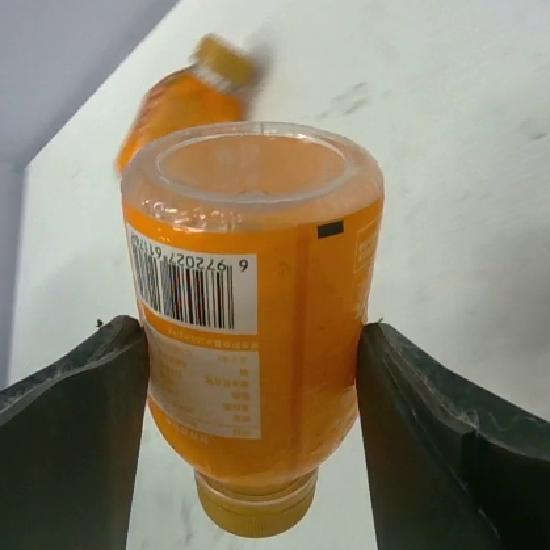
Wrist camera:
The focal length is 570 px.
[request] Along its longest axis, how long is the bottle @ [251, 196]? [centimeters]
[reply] Approx. 11.6 cm
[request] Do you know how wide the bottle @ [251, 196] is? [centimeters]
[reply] Approx. 5.0 cm
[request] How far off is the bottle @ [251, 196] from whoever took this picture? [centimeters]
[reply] Approx. 12.1 cm
